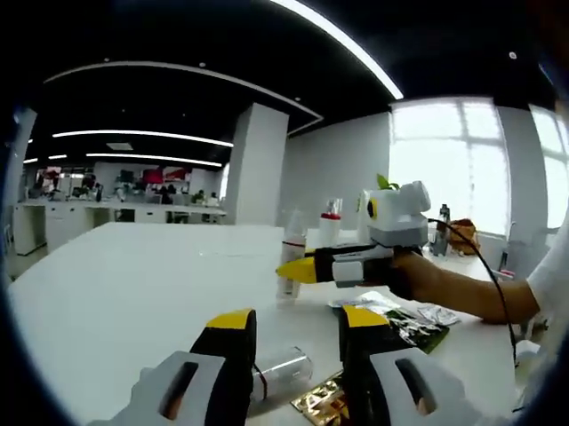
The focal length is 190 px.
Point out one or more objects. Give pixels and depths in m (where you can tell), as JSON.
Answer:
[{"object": "tall bottle", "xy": [327, 232], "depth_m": 0.406}, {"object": "potted plant", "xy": [382, 182], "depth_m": 0.989}, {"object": "white table", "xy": [124, 293]}, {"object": "gold sachet", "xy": [320, 404]}, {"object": "clear-capped bottle", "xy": [280, 368]}, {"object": "pump bottle", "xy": [289, 257], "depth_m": 0.229}]

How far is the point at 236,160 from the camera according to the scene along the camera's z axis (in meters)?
2.84

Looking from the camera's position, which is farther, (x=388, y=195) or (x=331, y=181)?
(x=331, y=181)

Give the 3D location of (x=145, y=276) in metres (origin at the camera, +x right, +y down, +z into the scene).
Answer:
(-0.243, 0.087, 0.231)

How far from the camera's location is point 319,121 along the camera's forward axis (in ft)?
10.02

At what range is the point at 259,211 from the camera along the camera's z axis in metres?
2.89

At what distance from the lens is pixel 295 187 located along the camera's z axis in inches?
143.86

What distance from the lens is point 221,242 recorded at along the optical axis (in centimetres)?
57.1

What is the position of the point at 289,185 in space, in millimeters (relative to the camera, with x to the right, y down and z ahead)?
(-71, -792, 3809)

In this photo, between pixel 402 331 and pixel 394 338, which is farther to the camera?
pixel 402 331

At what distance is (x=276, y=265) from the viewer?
16.57 inches

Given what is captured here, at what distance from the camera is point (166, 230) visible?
2.078 feet

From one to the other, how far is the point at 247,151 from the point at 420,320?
291.7 cm

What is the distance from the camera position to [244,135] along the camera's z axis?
270.3 cm

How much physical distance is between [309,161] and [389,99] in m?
1.86

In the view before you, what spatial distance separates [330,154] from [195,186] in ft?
11.78

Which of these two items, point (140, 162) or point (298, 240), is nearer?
point (298, 240)

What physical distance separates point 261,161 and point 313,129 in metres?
1.35
